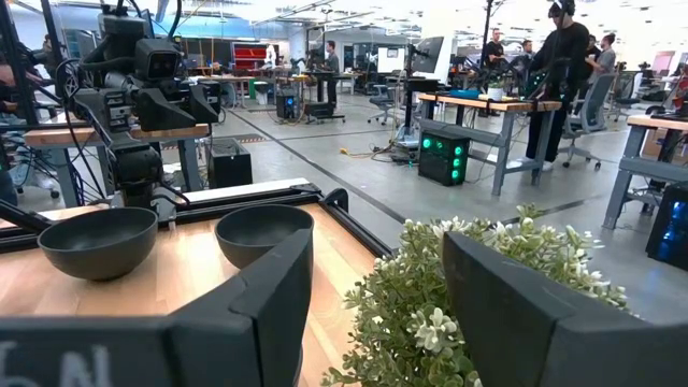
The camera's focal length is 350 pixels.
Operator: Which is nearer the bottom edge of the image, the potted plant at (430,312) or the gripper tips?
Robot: The potted plant at (430,312) is closer to the bottom edge than the gripper tips.
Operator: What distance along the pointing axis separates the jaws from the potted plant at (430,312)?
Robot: In the pointing direction, the distance still to close between the jaws and the potted plant at (430,312) is 6.4 cm.
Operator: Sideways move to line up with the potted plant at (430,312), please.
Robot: The side offset from the fingertips to the potted plant at (430,312) works out to 3.9 cm right.
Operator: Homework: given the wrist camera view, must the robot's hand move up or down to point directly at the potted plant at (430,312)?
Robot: Pointing the TCP at the potted plant at (430,312) means moving it in the image down.
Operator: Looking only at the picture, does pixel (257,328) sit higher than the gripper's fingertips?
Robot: No.
